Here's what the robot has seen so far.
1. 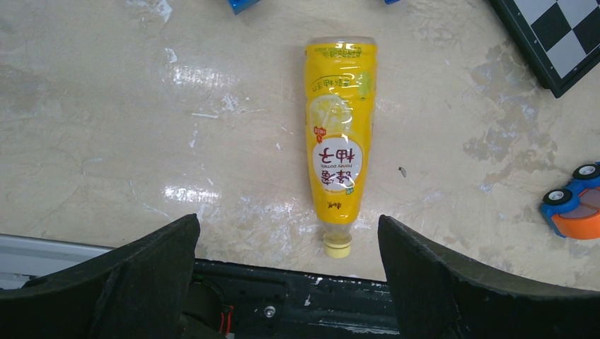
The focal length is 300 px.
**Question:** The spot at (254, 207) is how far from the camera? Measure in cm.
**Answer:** around 33.9cm

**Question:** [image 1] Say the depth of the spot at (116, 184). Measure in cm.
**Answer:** around 31.5cm

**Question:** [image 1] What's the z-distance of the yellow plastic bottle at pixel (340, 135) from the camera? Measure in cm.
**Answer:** around 26.9cm

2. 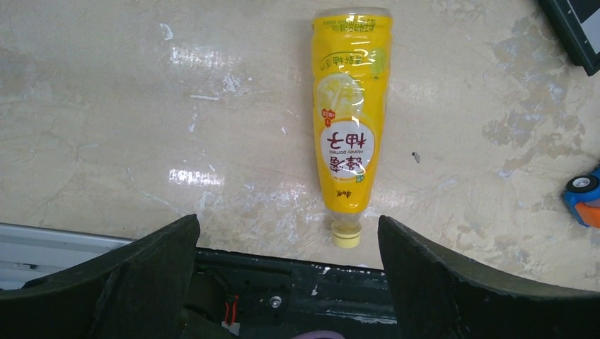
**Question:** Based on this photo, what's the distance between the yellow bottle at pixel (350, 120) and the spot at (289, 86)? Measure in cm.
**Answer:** around 8.3cm

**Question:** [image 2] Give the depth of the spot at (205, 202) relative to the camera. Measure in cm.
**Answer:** around 31.8cm

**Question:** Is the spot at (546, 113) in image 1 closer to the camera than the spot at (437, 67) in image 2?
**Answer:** no

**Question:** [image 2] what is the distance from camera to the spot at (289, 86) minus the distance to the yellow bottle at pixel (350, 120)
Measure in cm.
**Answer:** around 4.9cm

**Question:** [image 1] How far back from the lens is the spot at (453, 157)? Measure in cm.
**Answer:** around 35.7cm

